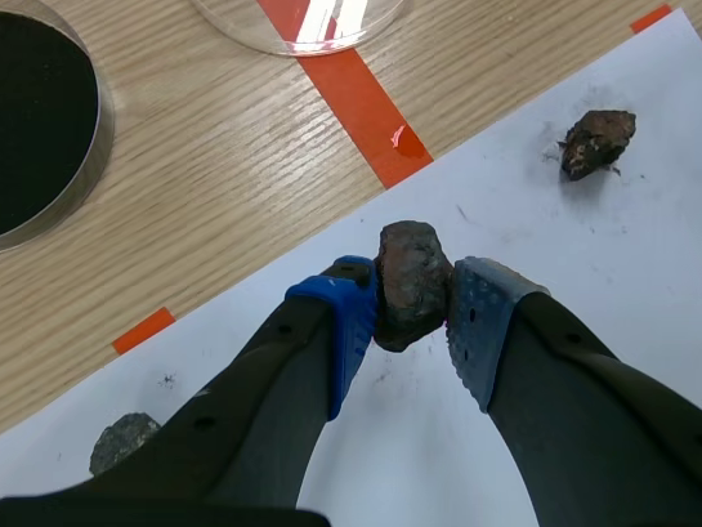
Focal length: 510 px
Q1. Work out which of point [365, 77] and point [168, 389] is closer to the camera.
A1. Point [168, 389].

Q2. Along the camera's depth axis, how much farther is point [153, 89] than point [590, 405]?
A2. About 88 mm.

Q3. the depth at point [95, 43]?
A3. About 176 mm.

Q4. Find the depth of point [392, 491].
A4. About 155 mm.

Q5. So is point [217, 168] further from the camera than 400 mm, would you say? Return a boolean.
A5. False

